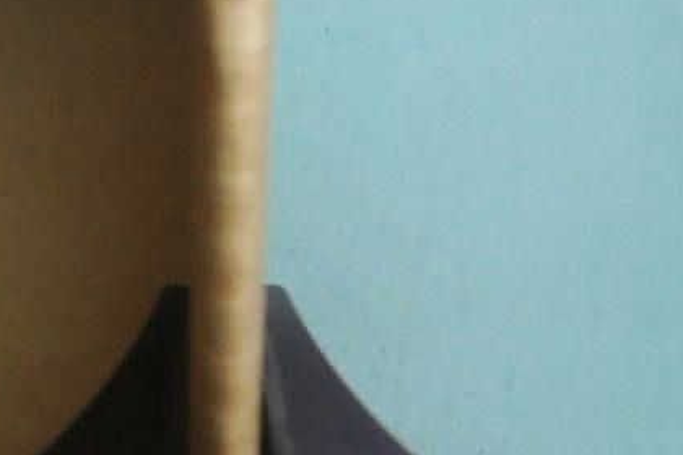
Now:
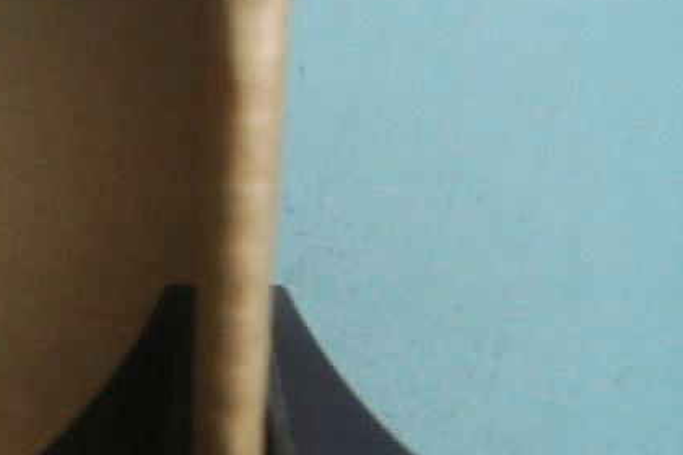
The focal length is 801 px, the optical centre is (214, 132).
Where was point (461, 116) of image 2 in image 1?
[345, 153]
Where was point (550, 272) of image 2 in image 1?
[426, 283]
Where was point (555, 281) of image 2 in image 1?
[431, 291]
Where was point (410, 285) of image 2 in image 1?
[307, 297]
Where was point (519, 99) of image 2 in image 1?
[394, 139]
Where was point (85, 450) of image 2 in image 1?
on the gripper
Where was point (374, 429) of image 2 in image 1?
on the gripper
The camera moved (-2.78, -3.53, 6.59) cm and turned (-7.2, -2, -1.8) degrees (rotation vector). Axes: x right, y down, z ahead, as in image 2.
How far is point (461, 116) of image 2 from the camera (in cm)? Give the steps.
Same point in image 1: (345, 153)
Lens distortion: small
Without the rotation = (345, 153) rotated by (7.2, 2, 1.8) degrees = (375, 57)
Shift in x = 375 - 461 = -86 px
Pixels from centre = 375 - 214 = 161 px
Depth = (focal length * move right - pixels from centre * move ahead) / shift = (801 * (-2.78) - 161 * 6.59) / (-86) = (-2226.78 - 1060.99) / (-86) = -3287.77 / (-86) = 38.2 cm
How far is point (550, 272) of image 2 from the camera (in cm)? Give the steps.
Same point in image 1: (426, 283)
Lens distortion: small
Without the rotation = (426, 283) rotated by (7.2, 2, 1.8) degrees = (449, 189)
Shift in x = 449 - 550 = -101 px
Pixels from centre = 449 - 214 = 235 px
Depth = (focal length * move right - pixels from centre * move ahead) / shift = (801 * (-2.78) - 235 * 6.59) / (-101) = (-2226.78 - 1548.65) / (-101) = -3775.43 / (-101) = 37.4 cm
